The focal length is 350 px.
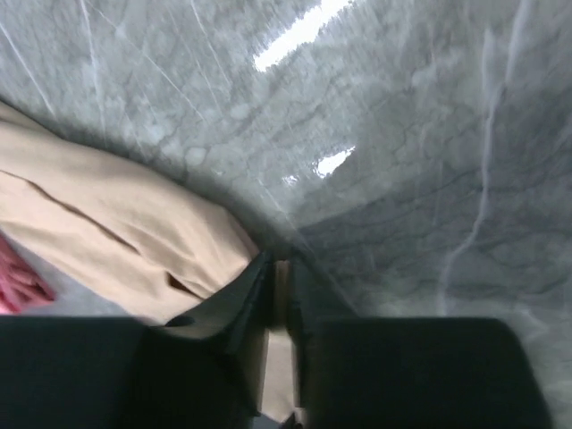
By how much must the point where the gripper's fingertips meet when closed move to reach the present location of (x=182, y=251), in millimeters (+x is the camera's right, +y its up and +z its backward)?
(-58, -4, -51)

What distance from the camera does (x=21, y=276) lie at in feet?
1.727

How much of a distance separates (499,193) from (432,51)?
0.042 metres

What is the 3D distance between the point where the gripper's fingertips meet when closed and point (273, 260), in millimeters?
16

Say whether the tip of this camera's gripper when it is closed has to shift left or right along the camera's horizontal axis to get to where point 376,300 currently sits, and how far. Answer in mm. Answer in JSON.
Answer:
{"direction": "right", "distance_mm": 40}

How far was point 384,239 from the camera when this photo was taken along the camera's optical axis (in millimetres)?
126

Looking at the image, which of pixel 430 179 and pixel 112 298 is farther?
pixel 112 298

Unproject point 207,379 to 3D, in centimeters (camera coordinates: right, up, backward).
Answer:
(-1.5, -2.9, -6.1)

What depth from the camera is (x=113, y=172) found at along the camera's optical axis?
0.191 meters

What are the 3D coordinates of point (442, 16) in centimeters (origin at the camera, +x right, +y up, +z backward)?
(3.4, 4.5, -7.9)

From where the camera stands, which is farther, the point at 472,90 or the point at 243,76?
the point at 243,76

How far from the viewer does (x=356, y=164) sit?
4.50 inches

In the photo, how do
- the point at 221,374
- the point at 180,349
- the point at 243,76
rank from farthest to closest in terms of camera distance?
the point at 243,76
the point at 221,374
the point at 180,349

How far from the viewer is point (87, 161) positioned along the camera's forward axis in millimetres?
199

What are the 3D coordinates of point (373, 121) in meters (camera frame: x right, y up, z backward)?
(0.023, 0.027, -0.103)

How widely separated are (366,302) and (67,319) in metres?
0.133

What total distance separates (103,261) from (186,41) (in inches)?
9.08

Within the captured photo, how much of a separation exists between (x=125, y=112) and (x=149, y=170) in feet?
0.100

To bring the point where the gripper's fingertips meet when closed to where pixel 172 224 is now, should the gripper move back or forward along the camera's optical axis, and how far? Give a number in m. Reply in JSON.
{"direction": "forward", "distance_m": 0.040}

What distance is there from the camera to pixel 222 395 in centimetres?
7.3

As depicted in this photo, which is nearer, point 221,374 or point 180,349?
point 180,349

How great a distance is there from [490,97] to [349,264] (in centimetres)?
8.1

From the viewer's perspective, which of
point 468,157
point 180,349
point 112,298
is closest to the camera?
point 180,349

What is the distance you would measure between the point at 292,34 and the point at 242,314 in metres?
0.081

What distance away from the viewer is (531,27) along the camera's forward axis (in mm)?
72

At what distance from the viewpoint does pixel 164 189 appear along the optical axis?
0.175 metres

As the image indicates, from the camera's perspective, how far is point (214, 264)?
0.192 meters
